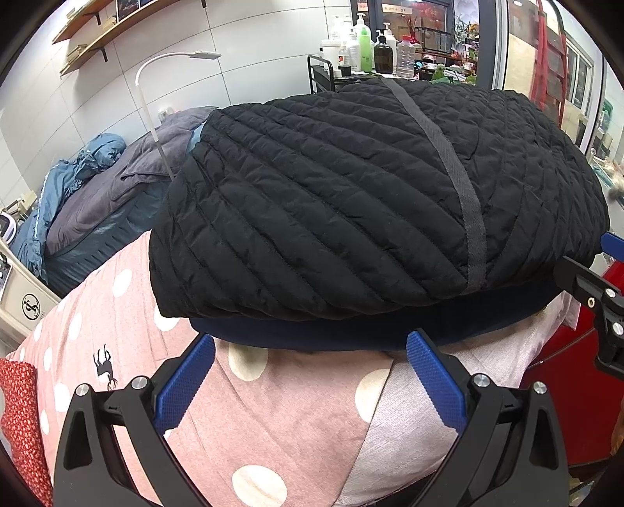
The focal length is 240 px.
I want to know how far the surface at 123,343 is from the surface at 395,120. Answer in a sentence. A string stretched from the surface at 123,343 to the surface at 395,120 would measure 0.541 m.
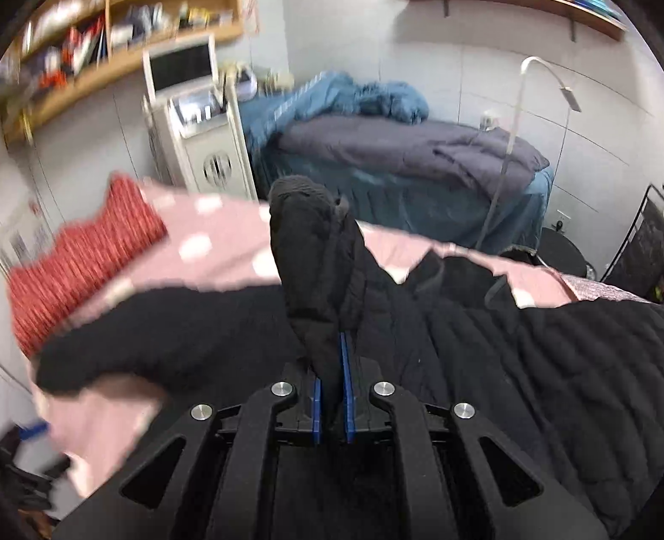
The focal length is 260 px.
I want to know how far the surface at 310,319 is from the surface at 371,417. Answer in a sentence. A string stretched from the surface at 310,319 to the surface at 371,417 would measure 0.047 m.
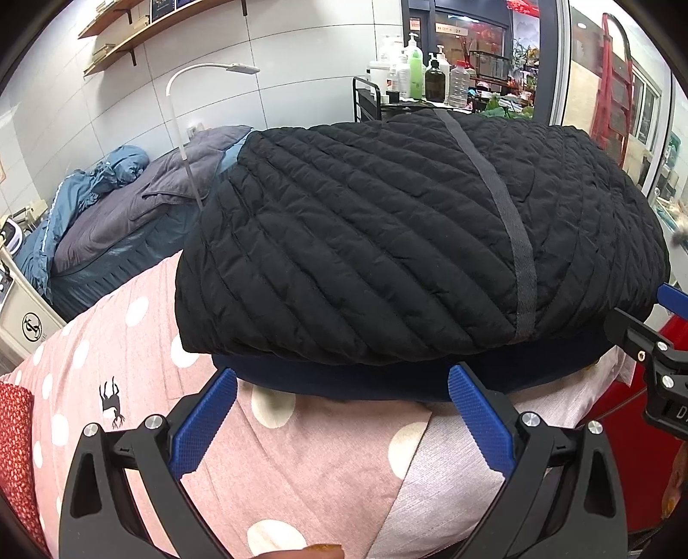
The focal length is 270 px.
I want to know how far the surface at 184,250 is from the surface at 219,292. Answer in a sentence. A string stretched from the surface at 184,250 to the surface at 219,292 would measure 0.057 m.
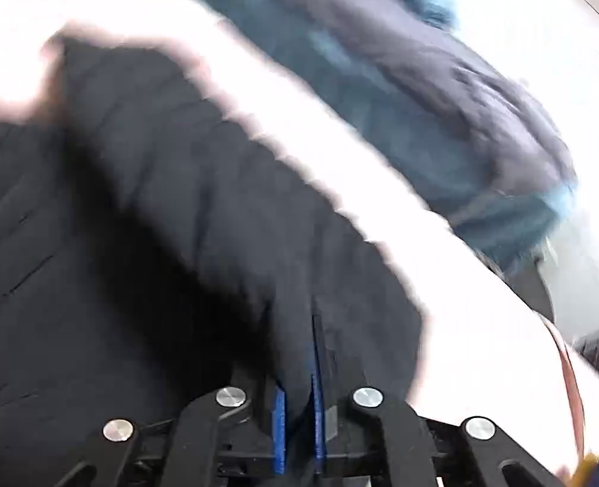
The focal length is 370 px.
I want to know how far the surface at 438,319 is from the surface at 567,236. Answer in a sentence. A string stretched from the surface at 438,319 to the surface at 567,236 would measure 1.146 m.
